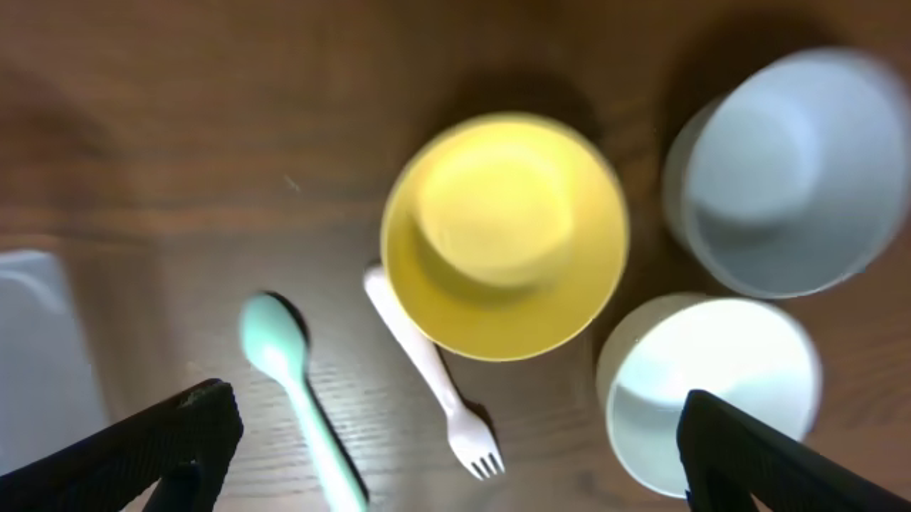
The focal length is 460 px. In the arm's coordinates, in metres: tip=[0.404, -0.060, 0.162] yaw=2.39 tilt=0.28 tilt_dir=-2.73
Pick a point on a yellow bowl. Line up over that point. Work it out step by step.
Yellow bowl: pixel (504, 236)
Spot straight below the gripper: (419, 268)
Error right in the picture ≈ 0.049 m
Error up in the picture ≈ 0.015 m
Picture right, in the arm's axes = (cos(yaw), sin(yaw)) = (cos(2.39), sin(2.39)) = (-0.731, 0.683)
Picture up, in the arm's axes = (-sin(yaw), cos(yaw)) = (-0.683, -0.731)
Move = error right × picture right + error up × picture up = 0.049 × (-0.731, 0.683) + 0.015 × (-0.683, -0.731) = (-0.046, 0.023) m
Goal = tip + move = (0.404, -0.060) + (-0.046, 0.023) = (0.358, -0.037) m
Distance to move = √((-0.046)² + 0.023²) = 0.051 m
Lined up already (within 0.02 m)? 0.051 ≥ 0.02, so no
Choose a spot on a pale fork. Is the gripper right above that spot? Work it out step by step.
Pale fork: pixel (473, 443)
Spot straight below the gripper: (419, 268)
Error right in the picture ≈ 0.032 m
Error up in the picture ≈ -0.112 m
Picture right, in the arm's axes = (cos(yaw), sin(yaw)) = (cos(2.39), sin(2.39)) = (-0.731, 0.683)
Picture up, in the arm's axes = (-sin(yaw), cos(yaw)) = (-0.683, -0.731)
Move = error right × picture right + error up × picture up = 0.032 × (-0.731, 0.683) + (-0.112) × (-0.683, -0.731) = (0.053, 0.104) m
Goal = tip + move = (0.404, -0.060) + (0.053, 0.104) = (0.457, 0.044) m
Distance to move = √(0.053² + 0.104²) = 0.117 m
Lined up (within 0.02 m)? 0.117 ≥ 0.02, so no
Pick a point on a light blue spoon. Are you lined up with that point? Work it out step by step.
Light blue spoon: pixel (274, 343)
Spot straight below the gripper: (419, 268)
Error right in the picture ≈ -0.081 m
Error up in the picture ≈ -0.045 m
Picture right, in the arm's axes = (cos(yaw), sin(yaw)) = (cos(2.39), sin(2.39)) = (-0.731, 0.683)
Picture up, in the arm's axes = (-sin(yaw), cos(yaw)) = (-0.683, -0.731)
Move = error right × picture right + error up × picture up = -0.081 × (-0.731, 0.683) + (-0.045) × (-0.683, -0.731) = (0.090, -0.022) m
Goal = tip + move = (0.404, -0.060) + (0.090, -0.022) = (0.494, -0.082) m
Distance to move = √(0.090² + (-0.022)²) = 0.093 m
Lined up (within 0.02 m)? 0.093 ≥ 0.02, so no
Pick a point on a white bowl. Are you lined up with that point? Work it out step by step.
White bowl: pixel (789, 158)
Spot straight below the gripper: (419, 268)
Error right in the picture ≈ 0.217 m
Error up in the picture ≈ 0.061 m
Picture right, in the arm's axes = (cos(yaw), sin(yaw)) = (cos(2.39), sin(2.39)) = (-0.731, 0.683)
Picture up, in the arm's axes = (-sin(yaw), cos(yaw)) = (-0.683, -0.731)
Move = error right × picture right + error up × picture up = 0.217 × (-0.731, 0.683) + 0.061 × (-0.683, -0.731) = (-0.200, 0.104) m
Goal = tip + move = (0.404, -0.060) + (-0.200, 0.104) = (0.204, 0.044) m
Distance to move = √((-0.200)² + 0.104²) = 0.225 m
Lined up (within 0.02 m)? 0.225 ≥ 0.02, so no
